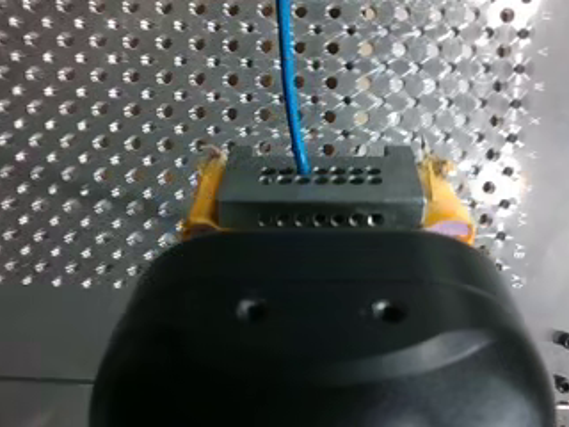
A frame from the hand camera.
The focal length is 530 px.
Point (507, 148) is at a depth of 31.9 cm.
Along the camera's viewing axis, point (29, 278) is 35.6 cm out.
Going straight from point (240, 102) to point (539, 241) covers 20.4 cm.
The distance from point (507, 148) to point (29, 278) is 31.5 cm.
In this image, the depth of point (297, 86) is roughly 32.5 cm.
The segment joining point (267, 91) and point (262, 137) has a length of 2.8 cm.
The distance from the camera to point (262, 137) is 32.8 cm.
